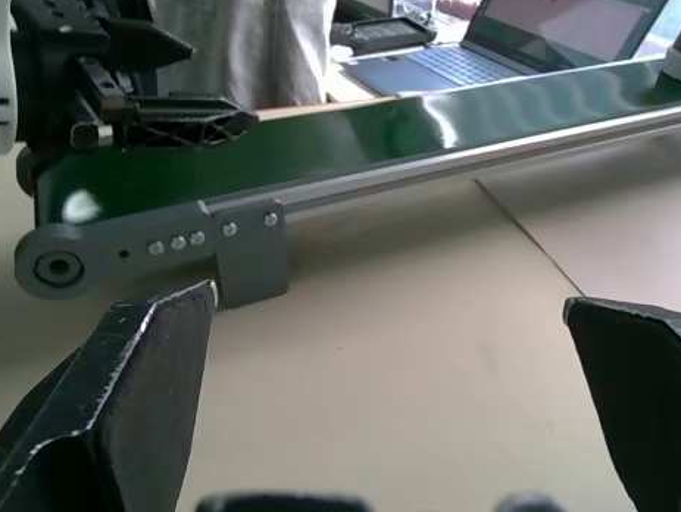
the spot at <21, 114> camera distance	9.5 inches
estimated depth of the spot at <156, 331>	2.9 inches
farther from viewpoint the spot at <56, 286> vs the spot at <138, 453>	The spot at <56, 286>
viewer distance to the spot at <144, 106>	10.1 inches
